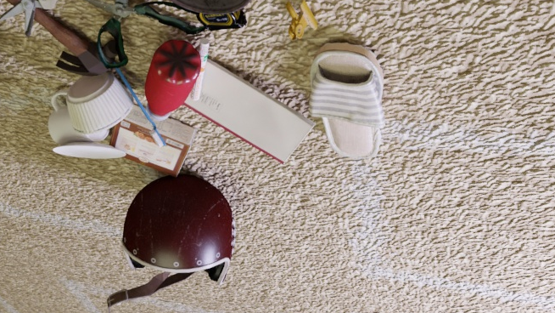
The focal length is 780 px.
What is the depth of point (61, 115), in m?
1.395
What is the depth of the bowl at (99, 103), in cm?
131.7
